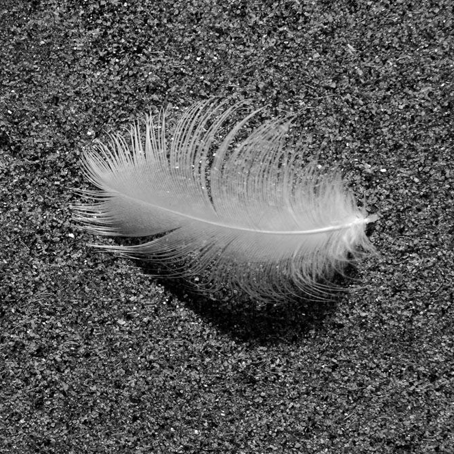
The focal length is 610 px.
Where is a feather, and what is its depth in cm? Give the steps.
Pixel: (222, 203)
Edges: (83, 162), (372, 250)
Apparent size = √((372 - 83)² + (250 - 162)²) = 302 px
Physical size ≈ 5.8 cm
Depth = focal length × physical size / apparent size = 610 × 5.8 / 302 = 11.7 cm
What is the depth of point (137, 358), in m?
0.122
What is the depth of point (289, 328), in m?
0.121
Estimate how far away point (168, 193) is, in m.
0.115
